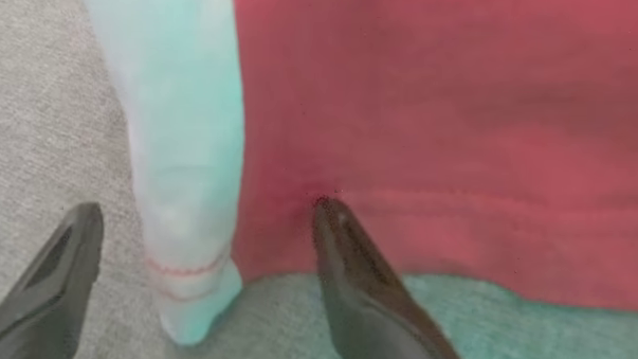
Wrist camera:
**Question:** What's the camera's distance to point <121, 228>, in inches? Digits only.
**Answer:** 4.5

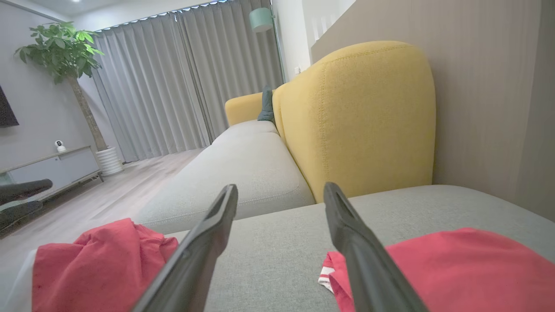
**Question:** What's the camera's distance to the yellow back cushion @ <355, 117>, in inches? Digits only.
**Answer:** 19.1

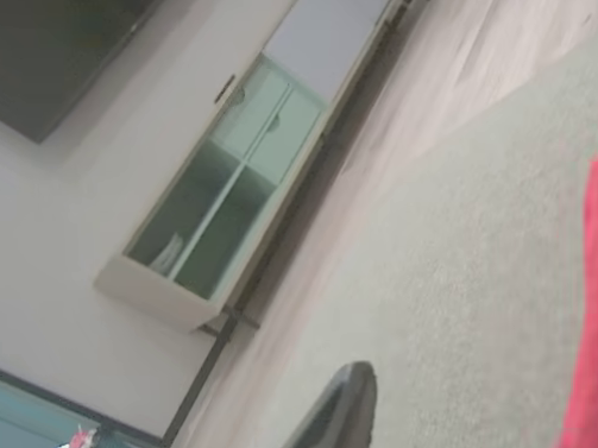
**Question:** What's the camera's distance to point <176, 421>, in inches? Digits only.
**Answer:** 89.3

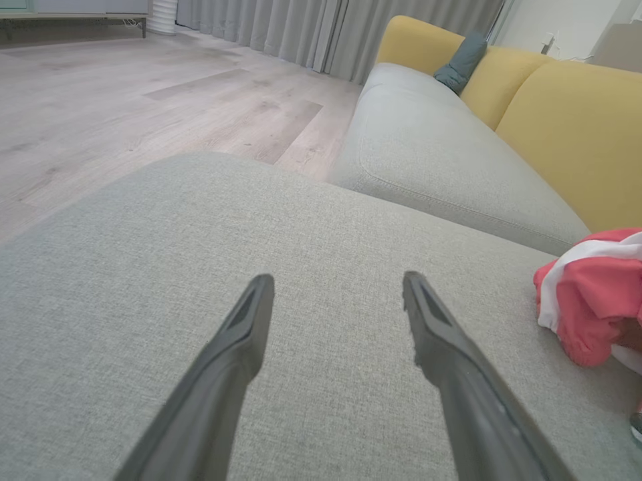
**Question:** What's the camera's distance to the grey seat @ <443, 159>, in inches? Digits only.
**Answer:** 26.6

